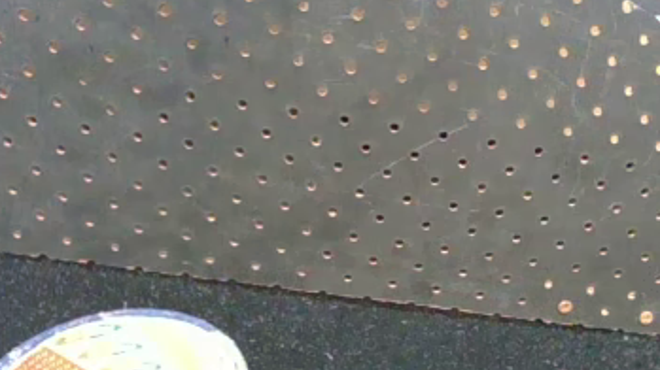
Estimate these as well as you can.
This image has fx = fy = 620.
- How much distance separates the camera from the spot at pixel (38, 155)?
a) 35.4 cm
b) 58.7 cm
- a
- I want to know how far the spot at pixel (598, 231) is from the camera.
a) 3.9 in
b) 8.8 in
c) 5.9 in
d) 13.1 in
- d
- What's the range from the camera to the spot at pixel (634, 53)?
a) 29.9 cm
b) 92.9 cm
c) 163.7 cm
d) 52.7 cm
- a
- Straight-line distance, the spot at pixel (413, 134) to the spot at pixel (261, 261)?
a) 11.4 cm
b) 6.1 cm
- a
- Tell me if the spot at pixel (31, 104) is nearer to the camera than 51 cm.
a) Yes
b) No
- a
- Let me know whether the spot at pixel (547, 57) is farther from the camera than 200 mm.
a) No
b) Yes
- b
